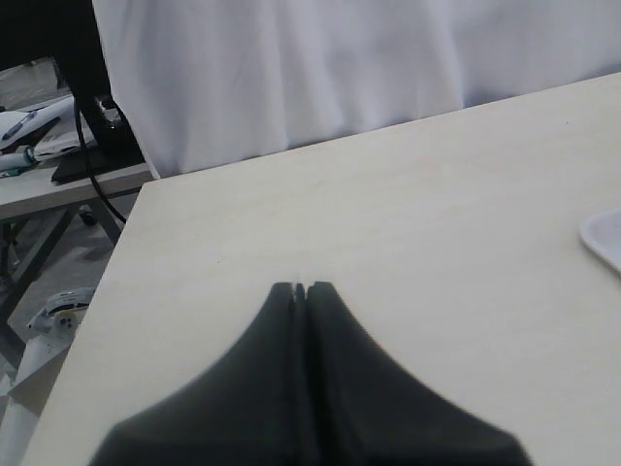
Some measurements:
Q1. If you stretched a string from the cluttered bench near (58,155) straight to the point at (431,178), how long would it be?
a: 30.0 centimetres
b: 46.7 centimetres
c: 113.7 centimetres
d: 72.9 centimetres
A1. d: 72.9 centimetres

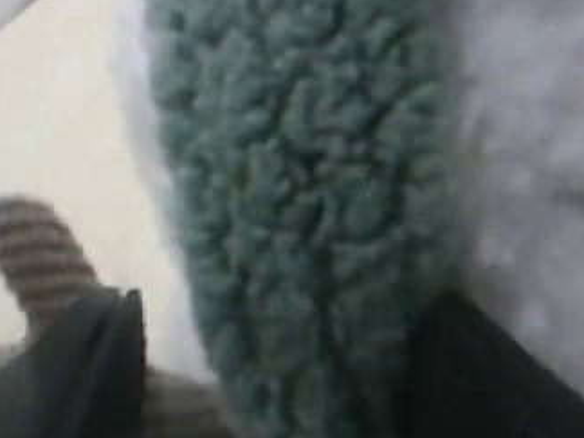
Q2. If you stretched a string from the scarf near (303,215) straight to the point at (9,69), how long would it be?
a: 43.0 centimetres
b: 26.6 centimetres
c: 69.6 centimetres
A2. a: 43.0 centimetres

